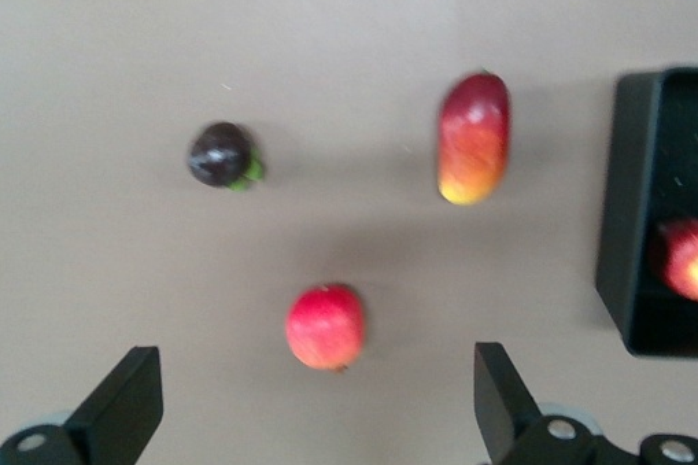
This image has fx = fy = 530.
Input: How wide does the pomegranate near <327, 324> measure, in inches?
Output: 3.1 inches wide.
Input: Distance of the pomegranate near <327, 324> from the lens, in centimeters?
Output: Its depth is about 48.9 centimeters.
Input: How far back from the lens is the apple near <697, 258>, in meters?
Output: 0.455 meters.
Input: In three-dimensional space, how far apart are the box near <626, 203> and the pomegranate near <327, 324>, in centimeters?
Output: The distance is about 28.7 centimeters.
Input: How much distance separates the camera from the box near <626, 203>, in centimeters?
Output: Maybe 46.0 centimeters.
